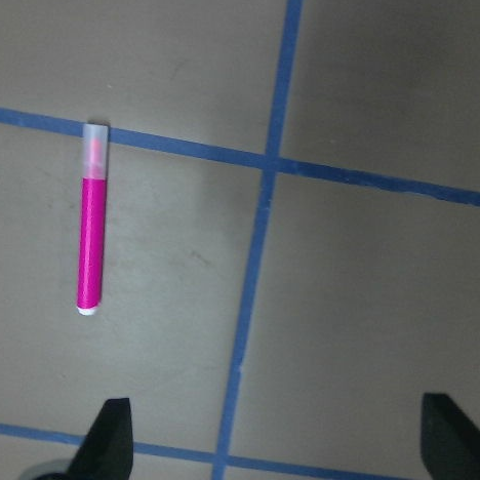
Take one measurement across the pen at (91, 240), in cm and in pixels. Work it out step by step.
Real size ≈ 13.7 cm
Opposite edges: (88, 315), (96, 125)
Size in the image = √((96 − 88)² + (315 − 125)²) = 190 px
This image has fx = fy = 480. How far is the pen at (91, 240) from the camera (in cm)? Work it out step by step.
Distance = focal length × real size / size in the image = 480 × 13.7 / 190 = 34.6 cm
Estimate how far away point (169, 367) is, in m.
0.37
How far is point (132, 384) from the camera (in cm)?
36.9
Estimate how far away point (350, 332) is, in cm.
36.4
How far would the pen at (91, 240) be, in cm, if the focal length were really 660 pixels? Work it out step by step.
Distance = focal length × real size / size in the image = 660 × 13.7 / 190 = 47.6 cm
